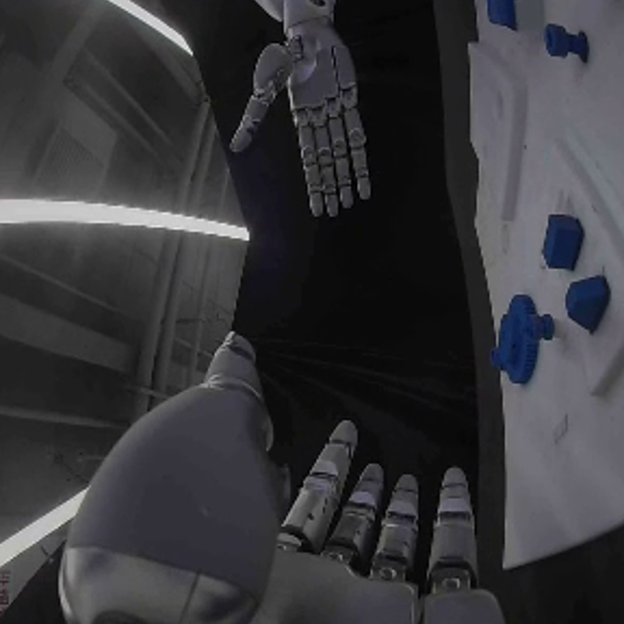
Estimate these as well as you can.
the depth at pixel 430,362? 1125 millimetres
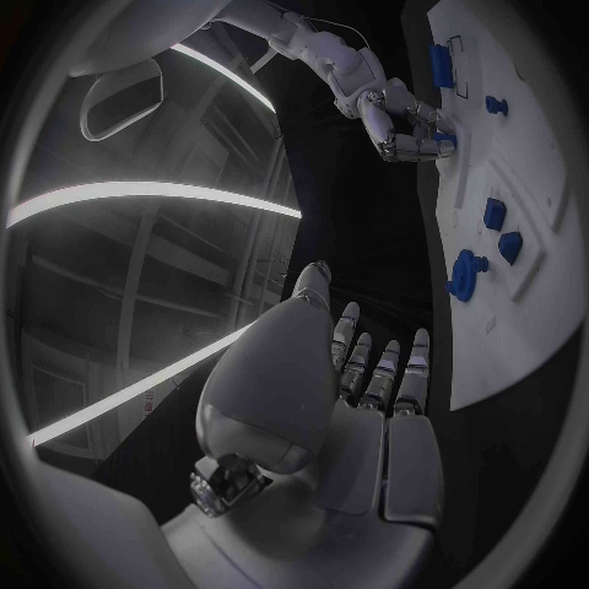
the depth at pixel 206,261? 2062 millimetres
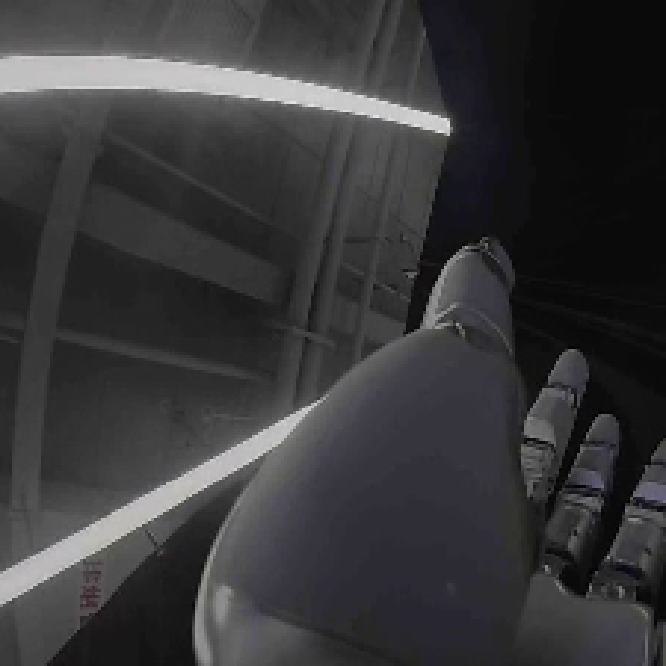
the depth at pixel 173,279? 2247 millimetres
